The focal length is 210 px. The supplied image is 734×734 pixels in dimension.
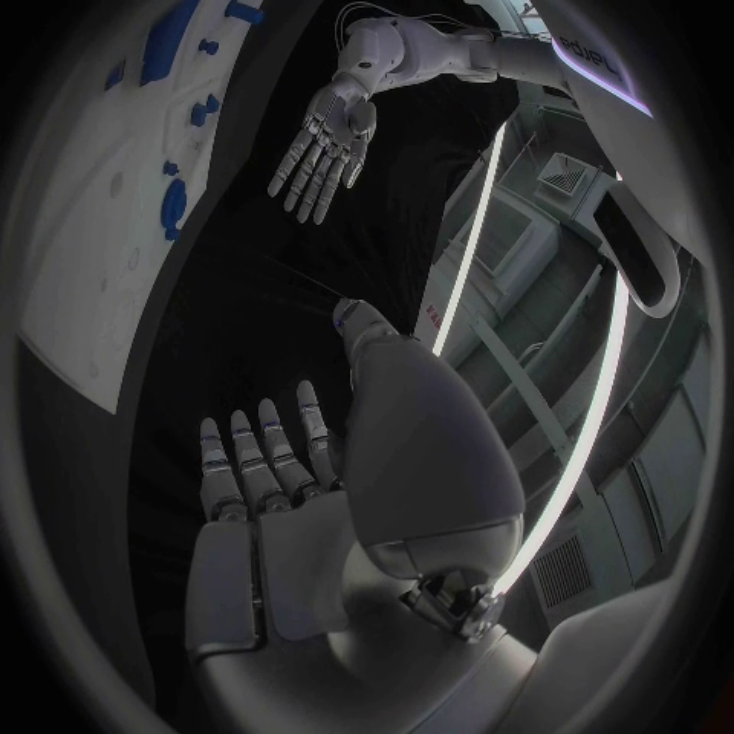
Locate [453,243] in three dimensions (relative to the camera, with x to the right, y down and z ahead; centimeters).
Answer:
(132.1, -141.7, 261.5)

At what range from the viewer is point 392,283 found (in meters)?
1.14

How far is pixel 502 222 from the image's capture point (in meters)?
1.86

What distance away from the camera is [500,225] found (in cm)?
188.0

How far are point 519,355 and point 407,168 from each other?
1.89 metres

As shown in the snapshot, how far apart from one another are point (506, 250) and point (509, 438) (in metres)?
1.68

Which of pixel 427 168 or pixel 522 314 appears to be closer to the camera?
pixel 427 168

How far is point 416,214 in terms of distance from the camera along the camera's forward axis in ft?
3.55

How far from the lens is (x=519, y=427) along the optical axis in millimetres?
1816

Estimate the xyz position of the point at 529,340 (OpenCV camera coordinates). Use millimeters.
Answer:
(1791, -225, 1769)

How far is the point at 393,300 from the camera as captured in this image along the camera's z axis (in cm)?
120.3

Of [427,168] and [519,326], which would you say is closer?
[427,168]

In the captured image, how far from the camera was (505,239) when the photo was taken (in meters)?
1.85

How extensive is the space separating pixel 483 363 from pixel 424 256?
153.1 centimetres

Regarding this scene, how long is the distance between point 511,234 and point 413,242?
1.62 meters

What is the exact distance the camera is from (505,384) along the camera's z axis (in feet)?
6.56

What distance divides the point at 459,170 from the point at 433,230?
0.45 m

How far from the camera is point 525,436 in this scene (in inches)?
68.82

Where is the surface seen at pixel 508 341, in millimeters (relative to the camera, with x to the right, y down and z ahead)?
(1632, -221, 1957)

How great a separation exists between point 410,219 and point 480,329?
52.68 inches
